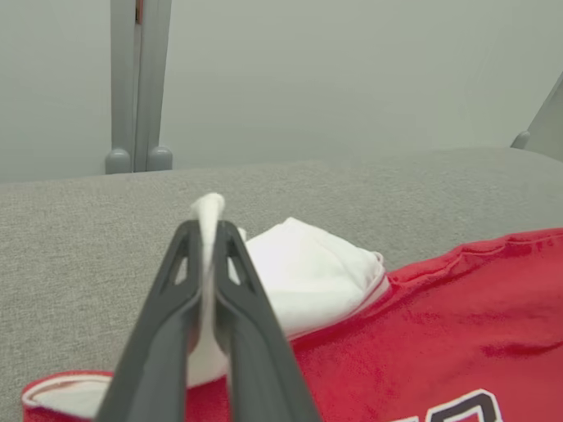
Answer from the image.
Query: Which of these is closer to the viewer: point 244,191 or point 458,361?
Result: Point 458,361.
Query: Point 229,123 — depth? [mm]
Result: Approximately 660 millimetres.
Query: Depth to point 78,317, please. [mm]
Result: Approximately 181 millimetres.
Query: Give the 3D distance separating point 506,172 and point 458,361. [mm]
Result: Approximately 338 millimetres.
